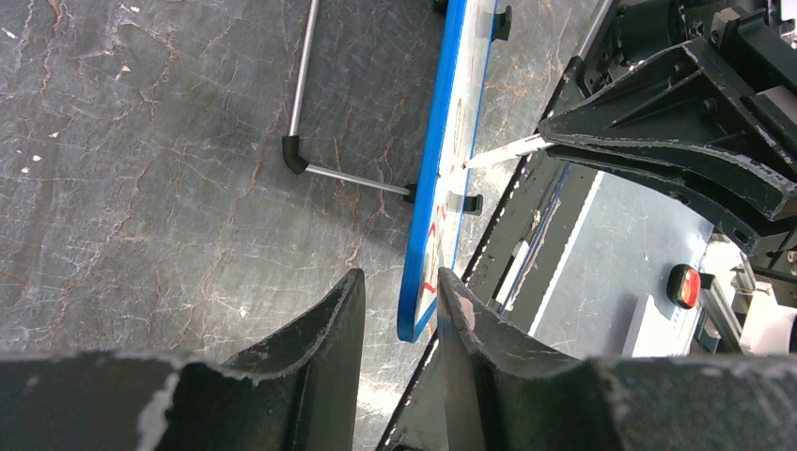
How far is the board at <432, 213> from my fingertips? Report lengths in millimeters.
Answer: About 32 millimeters.
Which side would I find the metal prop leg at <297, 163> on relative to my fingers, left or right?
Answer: Left.
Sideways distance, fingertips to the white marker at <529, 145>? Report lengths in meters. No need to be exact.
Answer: 0.08 meters to the right.
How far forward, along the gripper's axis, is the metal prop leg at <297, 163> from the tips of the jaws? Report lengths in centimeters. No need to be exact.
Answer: About 12 centimeters.
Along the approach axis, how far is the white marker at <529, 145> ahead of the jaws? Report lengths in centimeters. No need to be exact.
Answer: About 11 centimeters.
